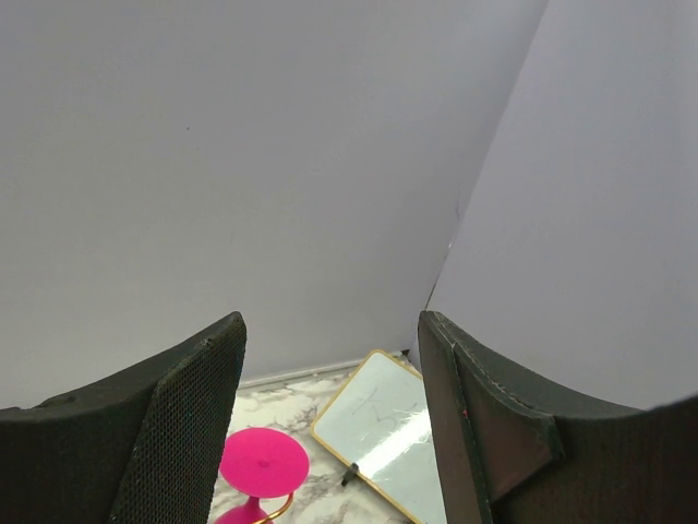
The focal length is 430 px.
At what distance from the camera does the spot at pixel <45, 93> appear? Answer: 48.3 centimetres
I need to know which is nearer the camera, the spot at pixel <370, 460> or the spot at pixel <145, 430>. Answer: The spot at pixel <145, 430>
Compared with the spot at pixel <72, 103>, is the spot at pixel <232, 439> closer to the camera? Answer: Yes
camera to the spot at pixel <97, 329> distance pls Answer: 66.4 centimetres
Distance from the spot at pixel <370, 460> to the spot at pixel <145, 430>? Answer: 72.9 centimetres
